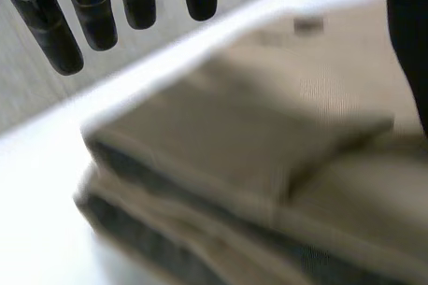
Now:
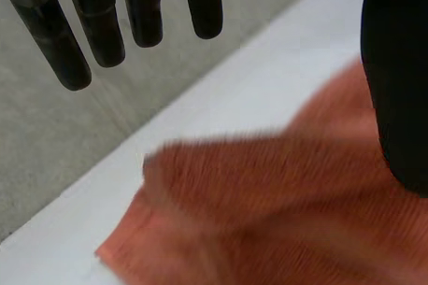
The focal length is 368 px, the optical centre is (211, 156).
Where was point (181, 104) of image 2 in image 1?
[120, 78]
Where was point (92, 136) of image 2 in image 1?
[22, 95]
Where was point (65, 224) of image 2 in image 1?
out of view
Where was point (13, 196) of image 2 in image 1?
out of view
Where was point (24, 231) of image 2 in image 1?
out of view
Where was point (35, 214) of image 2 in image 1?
out of view
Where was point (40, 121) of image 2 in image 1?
out of view
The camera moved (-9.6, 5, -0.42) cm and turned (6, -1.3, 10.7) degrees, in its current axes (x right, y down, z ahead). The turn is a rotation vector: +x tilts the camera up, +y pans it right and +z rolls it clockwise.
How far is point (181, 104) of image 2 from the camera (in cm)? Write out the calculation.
Match in image 1: (120, 78)
Lens distortion: small
With the camera's turn undone = (120, 78) rotated by (-6, 1.3, -10.7) degrees = (121, 135)
Shift in x = 121 - 181 = -60 px
Pixels from centre = 121 - 211 = -90 px
Depth = (focal length * move right - pixels from centre * move ahead) / shift = (368 * (-9.6) - (-90) * (-0.42)) / (-60) = (-3532.8 - 37.8) / (-60) = -3570.6 / (-60) = 59.5 cm
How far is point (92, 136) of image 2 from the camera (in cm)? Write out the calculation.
Match in image 1: (22, 95)
Lens distortion: small
With the camera's turn undone = (22, 95) rotated by (-6, 1.3, -10.7) degrees = (29, 169)
Shift in x = 29 - 92 = -63 px
Pixels from centre = 29 - 211 = -182 px
Depth = (focal length * move right - pixels from centre * move ahead) / shift = (368 * (-9.6) - (-182) * (-0.42)) / (-63) = (-3532.8 - 76.44) / (-63) = -3609.24 / (-63) = 57.3 cm
